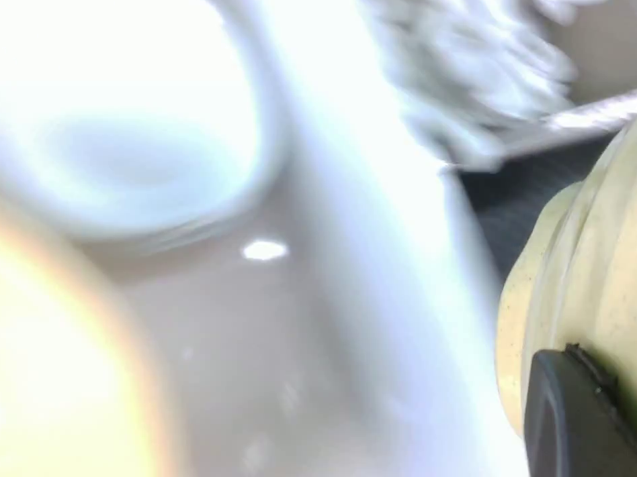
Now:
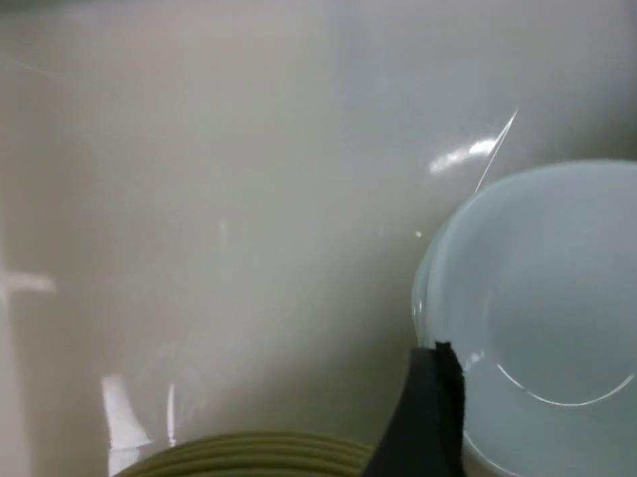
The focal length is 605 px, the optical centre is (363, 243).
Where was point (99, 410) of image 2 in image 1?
out of view
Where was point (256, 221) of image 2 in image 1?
out of view
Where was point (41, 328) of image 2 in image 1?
out of view
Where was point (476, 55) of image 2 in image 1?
out of view
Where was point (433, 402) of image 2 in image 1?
on the gripper
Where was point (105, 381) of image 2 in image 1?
out of view
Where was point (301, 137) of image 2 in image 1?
out of view
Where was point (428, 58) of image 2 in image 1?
out of view
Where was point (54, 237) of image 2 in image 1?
out of view
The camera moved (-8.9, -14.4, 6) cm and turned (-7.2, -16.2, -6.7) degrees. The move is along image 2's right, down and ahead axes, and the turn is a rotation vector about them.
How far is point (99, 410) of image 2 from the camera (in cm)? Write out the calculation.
Match in image 1: out of view, so can't triangulate
Estimated depth ≈ 29.5 cm
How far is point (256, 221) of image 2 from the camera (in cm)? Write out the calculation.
Match in image 1: out of view, so can't triangulate
Estimated depth ≈ 29.9 cm
